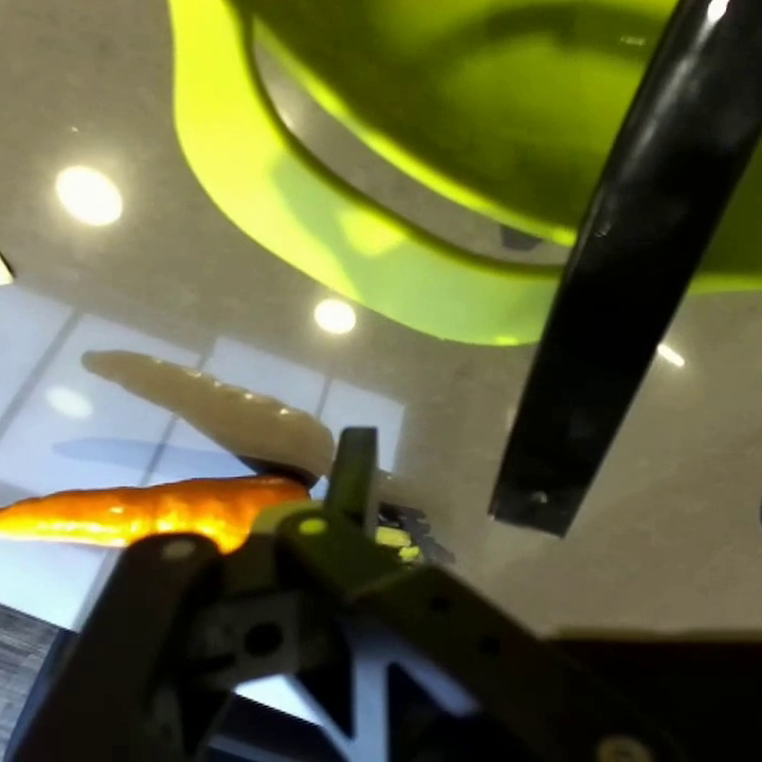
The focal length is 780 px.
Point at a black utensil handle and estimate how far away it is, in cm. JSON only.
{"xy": [635, 286], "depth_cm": 11.6}
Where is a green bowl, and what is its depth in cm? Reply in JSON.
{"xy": [488, 309], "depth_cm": 16.2}
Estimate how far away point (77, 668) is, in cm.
8.6
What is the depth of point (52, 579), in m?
0.489
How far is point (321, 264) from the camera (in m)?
0.158
